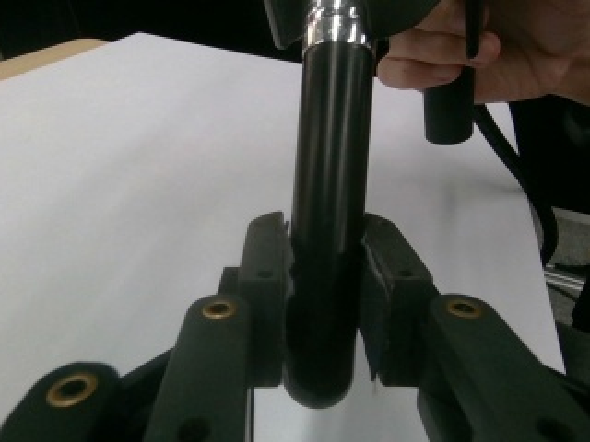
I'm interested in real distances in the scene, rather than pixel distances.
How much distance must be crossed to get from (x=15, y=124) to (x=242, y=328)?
35.6cm

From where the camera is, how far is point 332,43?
0.088 metres

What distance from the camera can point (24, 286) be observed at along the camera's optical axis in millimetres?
198

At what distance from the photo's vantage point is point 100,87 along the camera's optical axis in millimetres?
398

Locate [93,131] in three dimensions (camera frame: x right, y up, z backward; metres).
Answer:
(-0.169, 0.075, -0.328)

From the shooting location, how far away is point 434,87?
0.204 meters

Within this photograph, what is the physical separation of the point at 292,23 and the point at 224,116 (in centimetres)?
29.6

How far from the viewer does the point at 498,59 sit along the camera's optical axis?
0.211 meters

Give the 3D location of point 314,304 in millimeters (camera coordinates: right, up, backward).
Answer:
(4, -19, -90)

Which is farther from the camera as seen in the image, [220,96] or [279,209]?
[220,96]

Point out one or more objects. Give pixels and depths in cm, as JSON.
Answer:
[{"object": "brush handle", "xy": [330, 249], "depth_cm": 9.1}]

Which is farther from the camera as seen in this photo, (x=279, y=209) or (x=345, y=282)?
(x=279, y=209)

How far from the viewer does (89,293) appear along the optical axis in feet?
0.651

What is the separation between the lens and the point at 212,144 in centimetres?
33.1

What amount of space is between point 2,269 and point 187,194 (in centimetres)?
11.5

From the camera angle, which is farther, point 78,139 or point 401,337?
point 78,139

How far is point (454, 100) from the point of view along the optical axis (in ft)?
0.670

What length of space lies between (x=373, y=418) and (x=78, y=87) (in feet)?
1.324
